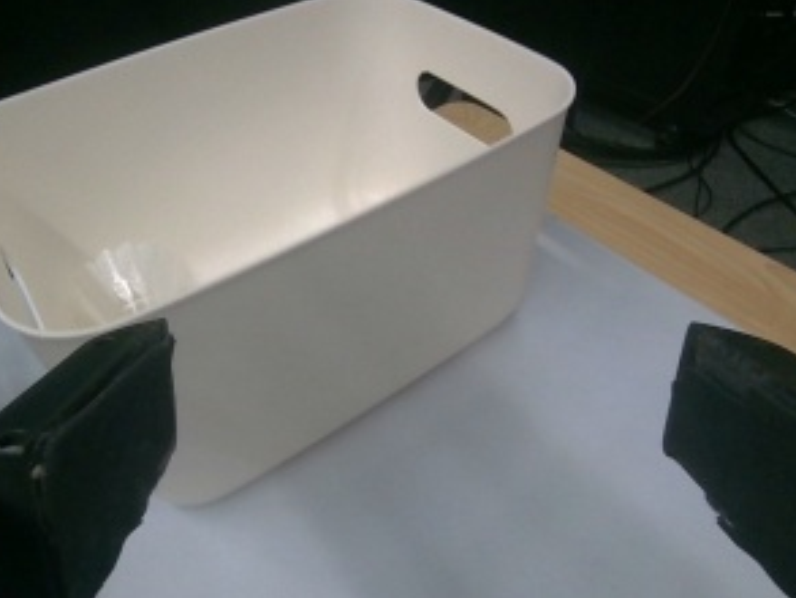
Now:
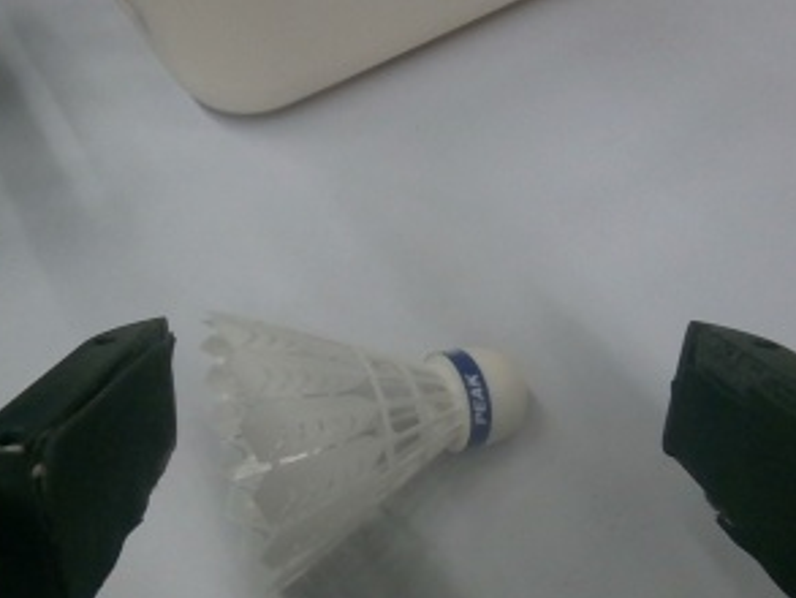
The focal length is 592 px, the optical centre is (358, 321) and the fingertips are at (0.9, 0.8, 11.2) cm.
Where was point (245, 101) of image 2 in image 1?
[205, 501]
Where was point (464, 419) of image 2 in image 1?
out of view
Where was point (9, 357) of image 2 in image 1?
out of view
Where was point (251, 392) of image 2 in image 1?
out of view
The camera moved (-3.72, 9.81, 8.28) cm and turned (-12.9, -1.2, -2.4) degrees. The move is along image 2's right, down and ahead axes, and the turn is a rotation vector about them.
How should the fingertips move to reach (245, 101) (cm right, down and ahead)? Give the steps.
In image 1: (205, 501)
Lens distortion: small
Without the rotation = (205, 501) rotated by (12.9, 1.2, 2.4) degrees = (220, 356)
Shift in y = 356 - 101 = 255 px
Pixels from centre = 356 - 321 = 35 px
Depth = (focal length × move down - pixels from centre × move ahead) / shift = (592 × 9.81 - 35 × 8.28) / 255 = (5807.52 - 289.8) / 255 = 5517.72 / 255 = 21.6 cm
Right of the camera = (x - centre x) × depth / focal length = (245 - 358) × 21.6 / 592 = -4.1 cm
Down from the camera = (y - centre y) × depth / focal length = (101 - 321) × 21.6 / 592 = -8.0 cm
Offset = (right, down, depth) - fingertips = (-4.1, -8.0, 21.6) - (0.9, 0.8, 11.2) = (-5.0, -8.8, 10.4) cm
Between the fingers? no
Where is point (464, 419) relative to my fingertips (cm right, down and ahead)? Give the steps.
In image 1: out of view, so can't triangulate
Depth ≈ 14.1 cm
Right of the camera = (x - centre x) × depth / focal length = (464 - 358) × 14.1 / 592 = 2.5 cm
Down from the camera = (y - centre y) × depth / focal length = (419 - 321) × 14.1 / 592 = 2.3 cm
Offset = (right, down, depth) - fingertips = (2.5, 2.3, 14.1) - (0.9, 0.8, 11.2) = (1.6, 1.5, 2.9) cm
Between the fingers? no
